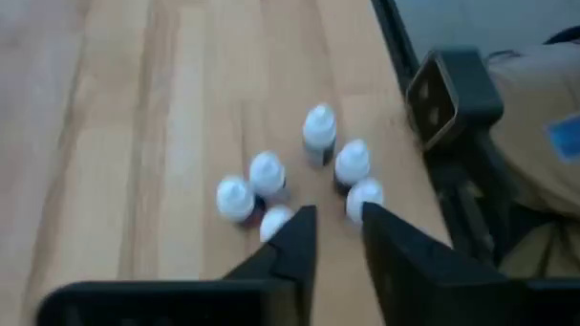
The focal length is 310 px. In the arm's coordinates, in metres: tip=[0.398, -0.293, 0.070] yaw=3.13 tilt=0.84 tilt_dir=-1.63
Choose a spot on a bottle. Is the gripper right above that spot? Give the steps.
Bottle: pixel (319, 130)
Spot straight below the gripper: (319, 251)
Offset right in the image ~ -0.003 m
Offset up in the image ~ 0.052 m
Image right, in the arm's axes = (cos(yaw), sin(yaw)) = (cos(3.13), sin(3.13)) = (-1.000, 0.012)
Image up, in the arm's axes = (-sin(yaw), cos(yaw)) = (-0.012, -1.000)
Move = offset right * image right + offset up * image up = -0.003 * (-1.000, 0.012) + 0.052 * (-0.012, -1.000) = (0.002, -0.052) m
Goal = tip + move = (0.398, -0.293) + (0.002, -0.052) = (0.400, -0.345) m
Length of the move = sqrt(0.002**2 + (-0.052)**2) = 0.052 m
Lined up (within 0.02 m)? 0.052 >= 0.02, so no
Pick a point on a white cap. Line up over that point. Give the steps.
White cap: pixel (234, 193)
Spot straight below the gripper: (319, 251)
Offset right in the image ~ -0.042 m
Offset up in the image ~ 0.017 m
Image right, in the arm's axes = (cos(yaw), sin(yaw)) = (cos(3.13), sin(3.13)) = (-1.000, 0.012)
Image up, in the arm's axes = (-sin(yaw), cos(yaw)) = (-0.012, -1.000)
Move = offset right * image right + offset up * image up = -0.042 * (-1.000, 0.012) + 0.017 * (-0.012, -1.000) = (0.042, -0.018) m
Goal = tip + move = (0.398, -0.293) + (0.042, -0.018) = (0.440, -0.311) m
Length of the move = sqrt(0.042**2 + (-0.018)**2) = 0.046 m
Lined up before moving (within 0.02 m)? 0.046 >= 0.02, so no
